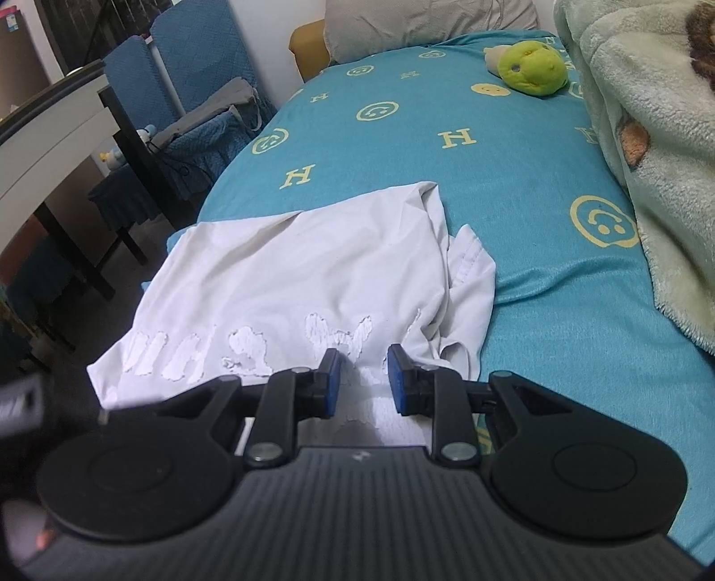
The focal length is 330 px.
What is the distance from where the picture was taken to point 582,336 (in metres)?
0.168

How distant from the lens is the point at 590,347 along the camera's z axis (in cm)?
16.2

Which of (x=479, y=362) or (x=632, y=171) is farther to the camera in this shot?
(x=632, y=171)

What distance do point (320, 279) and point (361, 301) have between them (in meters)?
0.034

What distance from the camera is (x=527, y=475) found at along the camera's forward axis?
0.150 feet

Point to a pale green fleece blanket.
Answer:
[647,133]

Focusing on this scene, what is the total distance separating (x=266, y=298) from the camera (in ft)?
0.649

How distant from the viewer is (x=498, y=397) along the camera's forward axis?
0.078 metres

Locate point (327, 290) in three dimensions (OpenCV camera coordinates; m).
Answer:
(-0.021, 0.007, 0.190)

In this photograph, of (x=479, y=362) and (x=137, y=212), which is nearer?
(x=479, y=362)

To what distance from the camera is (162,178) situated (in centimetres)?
74.6

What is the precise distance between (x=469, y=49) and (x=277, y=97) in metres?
0.802

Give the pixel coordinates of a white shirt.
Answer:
(291,277)

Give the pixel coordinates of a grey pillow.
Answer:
(415,22)

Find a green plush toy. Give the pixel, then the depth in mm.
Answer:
(531,67), 423 mm

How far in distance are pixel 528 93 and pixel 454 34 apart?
0.488 meters

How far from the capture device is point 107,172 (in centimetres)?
110.8

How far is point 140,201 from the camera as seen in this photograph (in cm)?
102.2

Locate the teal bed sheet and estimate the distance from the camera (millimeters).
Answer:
(513,178), 291 millimeters

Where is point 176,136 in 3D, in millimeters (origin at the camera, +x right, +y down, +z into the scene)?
(-601, -452, 876)

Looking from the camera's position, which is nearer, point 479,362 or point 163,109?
point 479,362

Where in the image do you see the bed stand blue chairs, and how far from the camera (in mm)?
[178,58], 967 mm

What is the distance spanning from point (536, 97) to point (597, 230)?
36.8 cm
